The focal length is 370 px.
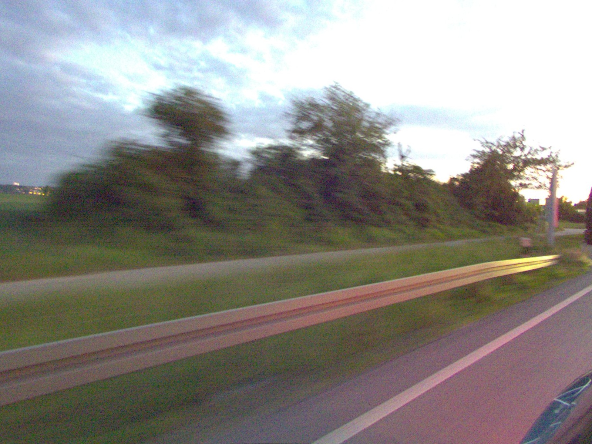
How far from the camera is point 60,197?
46.1ft

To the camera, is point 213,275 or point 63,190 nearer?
point 213,275

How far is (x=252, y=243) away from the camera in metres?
13.1

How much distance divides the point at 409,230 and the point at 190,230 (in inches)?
541

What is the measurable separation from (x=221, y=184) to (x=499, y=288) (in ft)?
42.1

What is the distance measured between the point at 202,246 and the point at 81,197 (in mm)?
6272

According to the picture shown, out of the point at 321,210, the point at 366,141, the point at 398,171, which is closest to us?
the point at 321,210

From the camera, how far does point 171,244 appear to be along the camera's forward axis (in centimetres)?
1131

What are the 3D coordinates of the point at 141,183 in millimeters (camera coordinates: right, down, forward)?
(-5387, -1289, 12432)

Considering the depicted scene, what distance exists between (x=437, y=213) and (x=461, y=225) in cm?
289

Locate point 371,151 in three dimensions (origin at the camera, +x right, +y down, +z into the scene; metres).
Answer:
(4.54, -4.10, 22.46)

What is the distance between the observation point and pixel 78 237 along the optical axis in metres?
11.2

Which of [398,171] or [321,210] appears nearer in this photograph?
[321,210]

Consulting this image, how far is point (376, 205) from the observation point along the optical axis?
853 inches

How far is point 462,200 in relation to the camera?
37538 millimetres

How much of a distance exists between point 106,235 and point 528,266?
1205 cm

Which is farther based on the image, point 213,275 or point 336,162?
point 336,162

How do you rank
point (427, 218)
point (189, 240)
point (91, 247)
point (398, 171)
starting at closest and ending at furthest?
point (91, 247)
point (189, 240)
point (427, 218)
point (398, 171)

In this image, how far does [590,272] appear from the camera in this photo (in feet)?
37.6

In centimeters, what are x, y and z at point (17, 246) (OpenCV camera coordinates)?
(-772, 67, 971)

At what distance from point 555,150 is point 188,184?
36.3m

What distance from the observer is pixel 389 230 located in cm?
1991

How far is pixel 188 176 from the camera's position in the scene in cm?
1403
